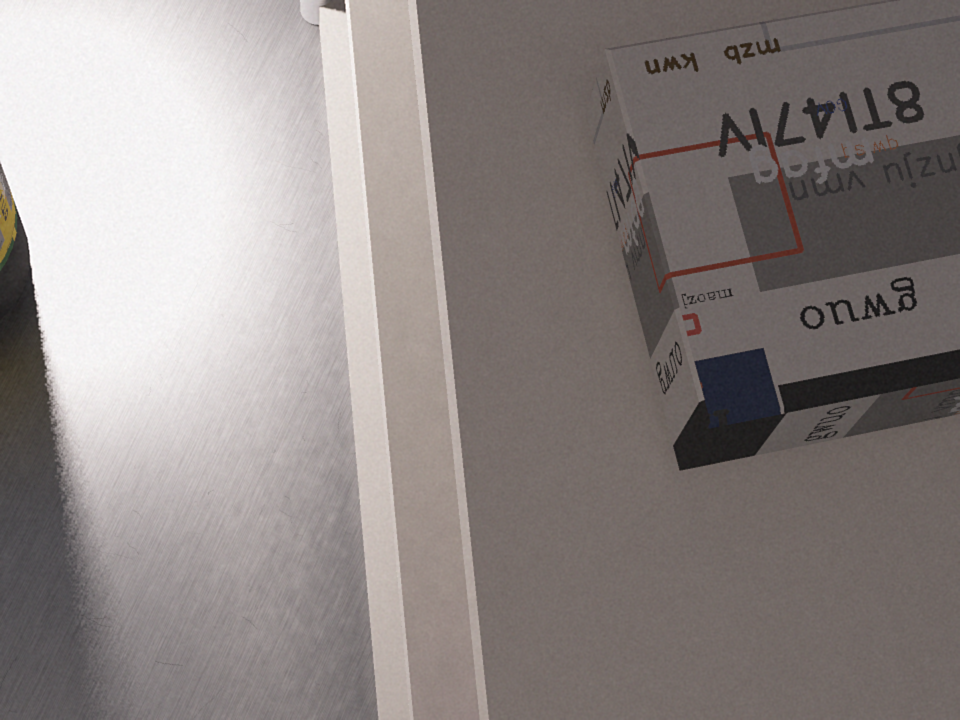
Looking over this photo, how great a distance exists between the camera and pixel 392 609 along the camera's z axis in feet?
2.67

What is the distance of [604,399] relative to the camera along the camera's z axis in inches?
14.64

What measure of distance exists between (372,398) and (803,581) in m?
0.49

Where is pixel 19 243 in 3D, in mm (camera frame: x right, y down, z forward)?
(-188, -47, 838)

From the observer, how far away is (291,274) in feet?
2.87

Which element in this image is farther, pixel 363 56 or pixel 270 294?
pixel 270 294

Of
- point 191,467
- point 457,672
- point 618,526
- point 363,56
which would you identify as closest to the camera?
point 618,526

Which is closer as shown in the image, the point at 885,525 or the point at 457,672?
the point at 885,525

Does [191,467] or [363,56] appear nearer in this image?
[363,56]

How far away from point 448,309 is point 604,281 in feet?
0.10

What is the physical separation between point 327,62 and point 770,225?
21.80 inches

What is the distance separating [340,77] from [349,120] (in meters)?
0.02

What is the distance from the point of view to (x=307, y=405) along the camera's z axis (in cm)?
85.6

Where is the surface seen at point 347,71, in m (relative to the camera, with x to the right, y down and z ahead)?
(-0.057, -0.124, 0.885)

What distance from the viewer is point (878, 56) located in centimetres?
36.6

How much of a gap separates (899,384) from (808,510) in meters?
0.03

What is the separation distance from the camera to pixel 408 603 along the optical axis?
586 millimetres

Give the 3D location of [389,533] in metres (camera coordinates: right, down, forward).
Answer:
(-0.036, 0.069, 0.823)

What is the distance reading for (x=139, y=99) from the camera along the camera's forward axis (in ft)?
2.93

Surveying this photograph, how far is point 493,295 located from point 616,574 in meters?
0.06

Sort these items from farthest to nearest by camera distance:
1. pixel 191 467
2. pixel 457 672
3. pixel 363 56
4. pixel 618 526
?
1. pixel 191 467
2. pixel 363 56
3. pixel 457 672
4. pixel 618 526

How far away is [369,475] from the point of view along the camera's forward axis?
82.9cm

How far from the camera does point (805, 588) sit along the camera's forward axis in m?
0.36
